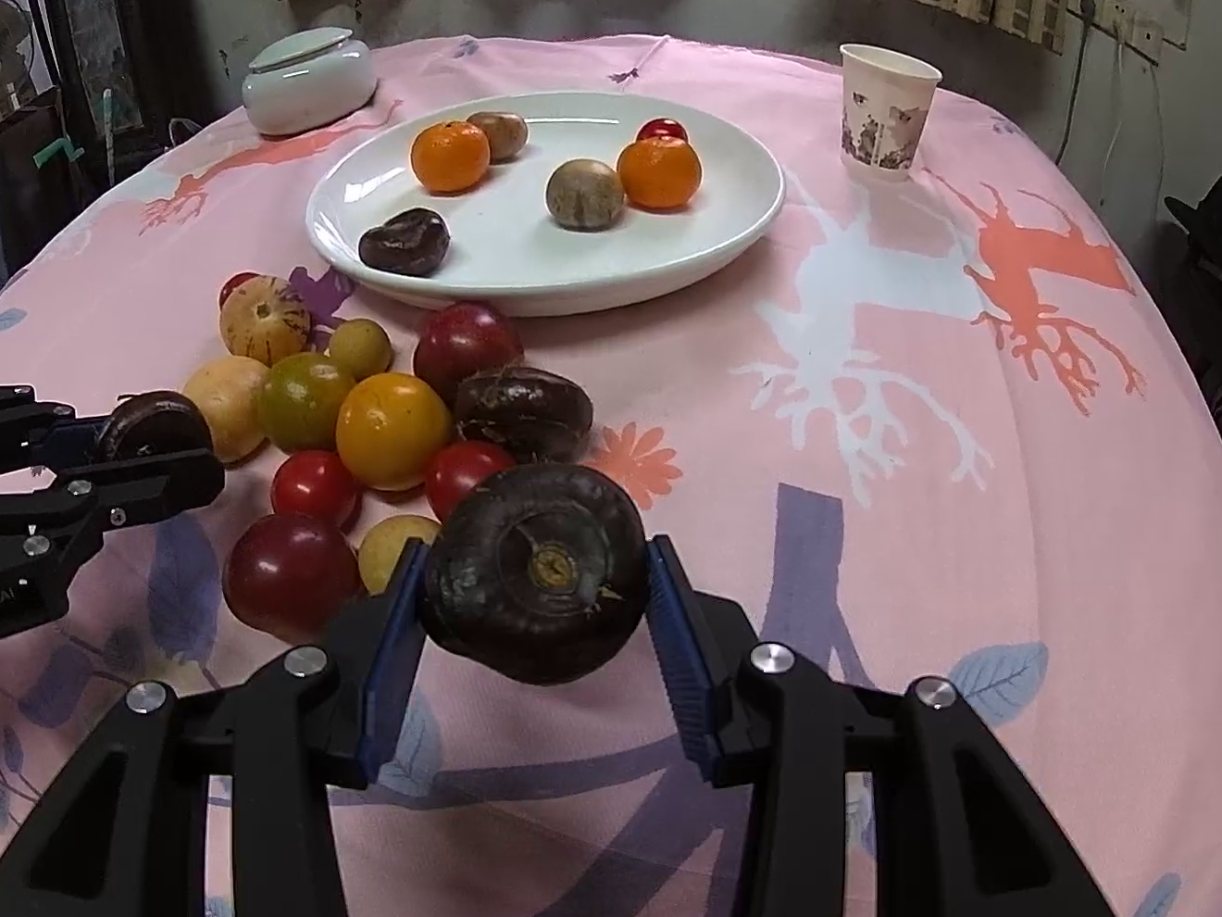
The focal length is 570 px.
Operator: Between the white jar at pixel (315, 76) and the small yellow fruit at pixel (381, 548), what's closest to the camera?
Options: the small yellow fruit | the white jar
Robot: the small yellow fruit
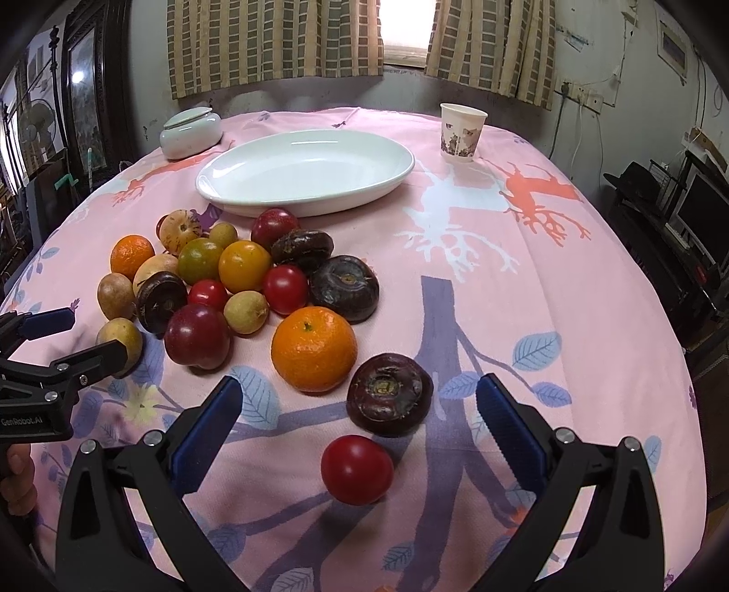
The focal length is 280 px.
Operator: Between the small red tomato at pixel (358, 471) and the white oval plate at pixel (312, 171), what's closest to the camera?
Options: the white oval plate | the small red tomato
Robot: the small red tomato
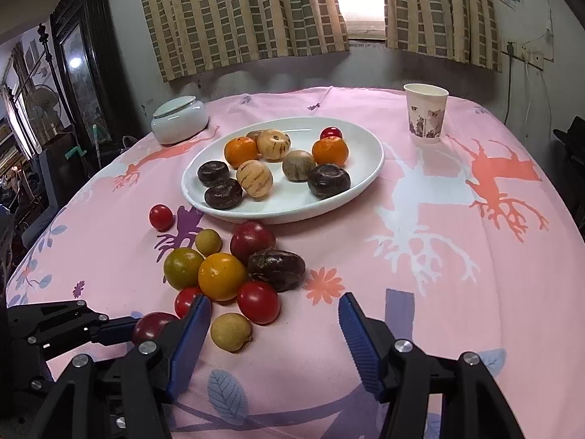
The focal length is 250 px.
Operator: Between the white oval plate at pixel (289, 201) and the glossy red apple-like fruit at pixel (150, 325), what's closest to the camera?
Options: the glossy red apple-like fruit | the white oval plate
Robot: the glossy red apple-like fruit
